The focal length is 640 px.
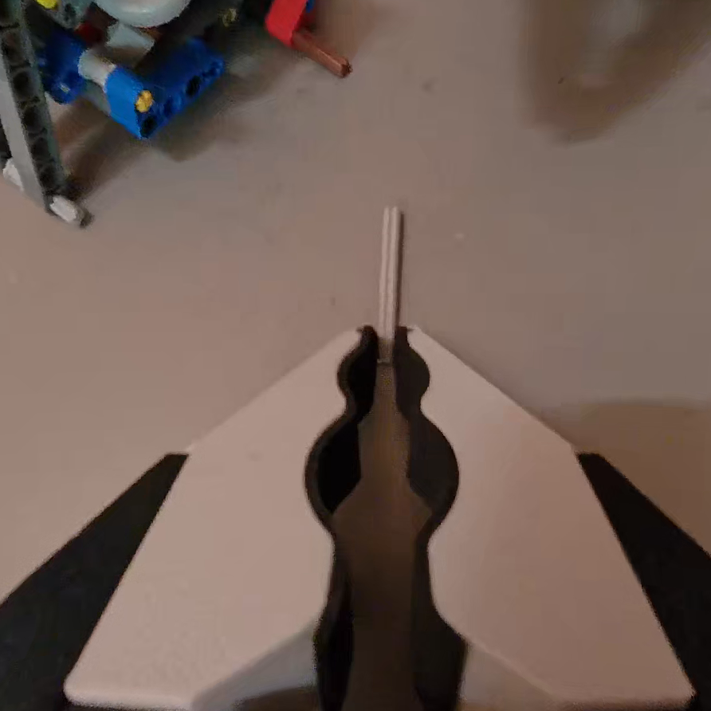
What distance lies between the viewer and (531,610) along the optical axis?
71mm

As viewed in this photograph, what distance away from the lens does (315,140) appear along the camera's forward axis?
0.568ft

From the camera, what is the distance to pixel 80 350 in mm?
160

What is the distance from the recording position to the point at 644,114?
0.552 feet

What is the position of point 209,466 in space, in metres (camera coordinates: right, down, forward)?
(-0.021, 0.017, 0.094)

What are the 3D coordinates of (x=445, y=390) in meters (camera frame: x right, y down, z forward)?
(0.016, 0.007, 0.111)

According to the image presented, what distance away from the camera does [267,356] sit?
0.156 meters

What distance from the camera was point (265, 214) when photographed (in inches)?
6.59

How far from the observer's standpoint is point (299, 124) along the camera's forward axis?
17.5cm

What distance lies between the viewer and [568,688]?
0.203 ft

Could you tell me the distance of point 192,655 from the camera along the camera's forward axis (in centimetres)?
6.7
